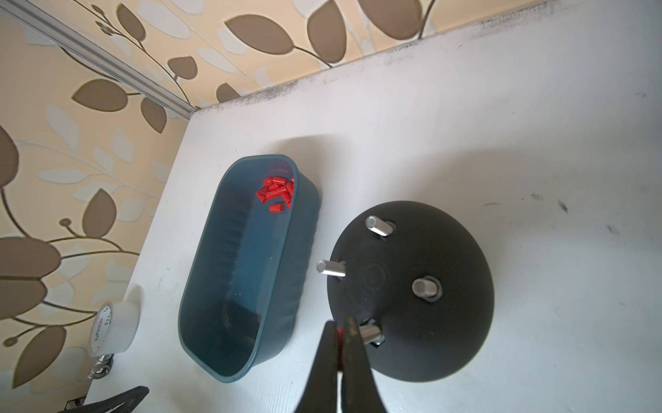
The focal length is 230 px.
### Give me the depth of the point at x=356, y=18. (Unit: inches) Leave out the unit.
13.1

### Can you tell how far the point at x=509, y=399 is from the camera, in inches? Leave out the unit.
7.0

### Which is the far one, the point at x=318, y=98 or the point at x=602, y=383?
point at x=318, y=98

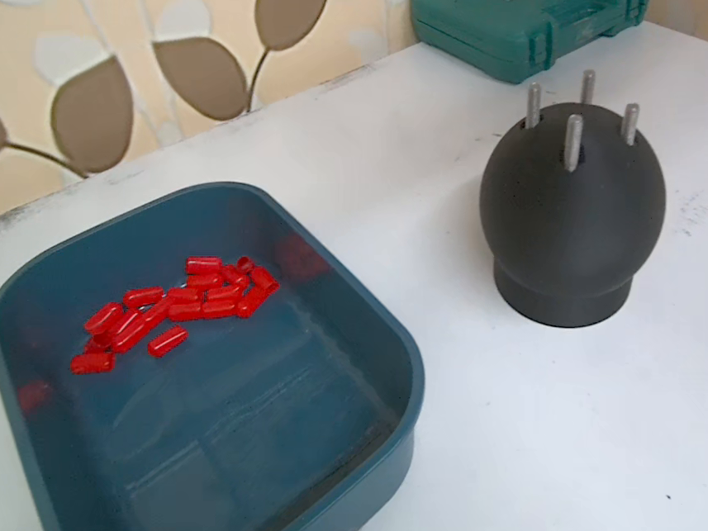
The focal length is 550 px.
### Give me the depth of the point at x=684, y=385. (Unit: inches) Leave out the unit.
11.8

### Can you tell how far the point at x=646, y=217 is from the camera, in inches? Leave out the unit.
11.5

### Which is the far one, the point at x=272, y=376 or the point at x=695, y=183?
point at x=695, y=183

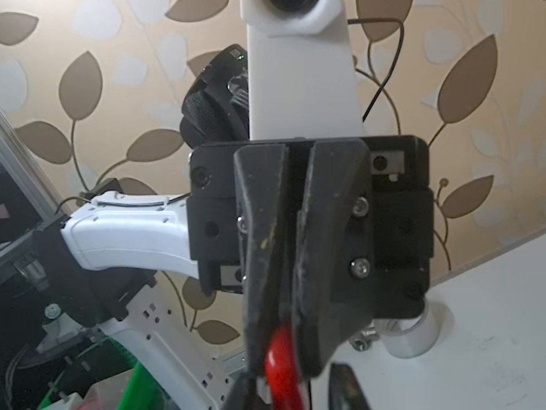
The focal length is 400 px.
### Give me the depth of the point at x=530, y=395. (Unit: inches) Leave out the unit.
20.1

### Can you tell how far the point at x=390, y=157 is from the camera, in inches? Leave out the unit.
7.0

